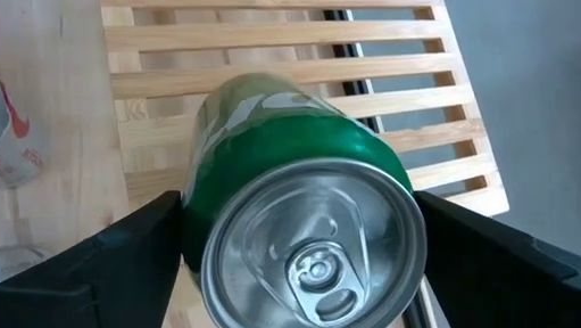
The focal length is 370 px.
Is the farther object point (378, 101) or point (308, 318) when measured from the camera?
point (378, 101)

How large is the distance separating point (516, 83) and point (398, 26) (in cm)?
197.4

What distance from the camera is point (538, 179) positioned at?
181.1 centimetres

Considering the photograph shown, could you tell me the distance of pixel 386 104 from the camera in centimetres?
25.2

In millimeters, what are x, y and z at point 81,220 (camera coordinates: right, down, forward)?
(-183, 49, 316)

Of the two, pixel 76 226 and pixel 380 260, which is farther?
pixel 76 226

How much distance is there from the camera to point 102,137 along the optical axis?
13.17 inches

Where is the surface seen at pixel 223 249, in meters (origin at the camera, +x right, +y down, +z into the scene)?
(-0.014, 0.018, 0.079)

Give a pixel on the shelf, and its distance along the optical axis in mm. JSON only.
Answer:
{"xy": [285, 48], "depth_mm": 244}

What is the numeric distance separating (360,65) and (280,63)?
5.9 centimetres

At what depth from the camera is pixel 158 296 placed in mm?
85

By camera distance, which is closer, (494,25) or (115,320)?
(115,320)

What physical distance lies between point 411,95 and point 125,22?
190 mm

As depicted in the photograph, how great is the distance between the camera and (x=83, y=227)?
0.32 metres

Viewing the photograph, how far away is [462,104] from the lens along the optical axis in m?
0.28

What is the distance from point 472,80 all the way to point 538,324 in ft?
6.41

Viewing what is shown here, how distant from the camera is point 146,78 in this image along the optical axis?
0.19m

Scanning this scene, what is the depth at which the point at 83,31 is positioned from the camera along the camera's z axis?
1.129ft
